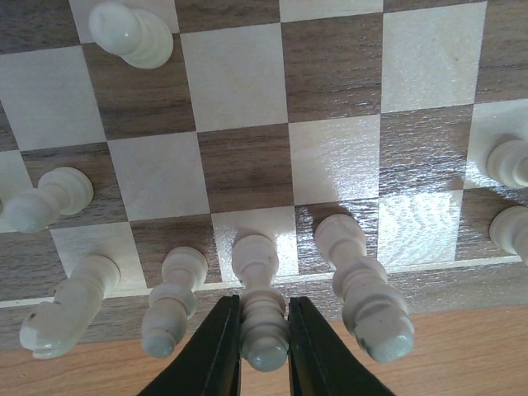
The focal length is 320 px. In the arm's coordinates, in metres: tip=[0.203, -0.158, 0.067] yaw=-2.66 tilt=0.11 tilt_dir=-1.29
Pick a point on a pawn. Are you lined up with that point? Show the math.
Pawn: at (134, 35)
Going straight down, the gripper lands at: (265, 317)
Gap right in the image: about -0.030 m
Gap up in the image: about 0.077 m
Image right, in the arm's axes = (cos(yaw), sin(yaw)) = (cos(-2.66), sin(-2.66)) = (-0.886, -0.463)
Image up, in the arm's axes = (-sin(yaw), cos(yaw)) = (0.463, -0.886)
Move = gap right * image right + gap up * image up = -0.030 * (-0.886, -0.463) + 0.077 * (0.463, -0.886) = (0.062, -0.054) m
Target = tip + move = (0.203, -0.158) + (0.062, -0.054) = (0.265, -0.212) m
Length of the move = sqrt(0.062^2 + (-0.054)^2) = 0.082 m
Lined up (within 0.02 m)? 0.082 >= 0.02, so no
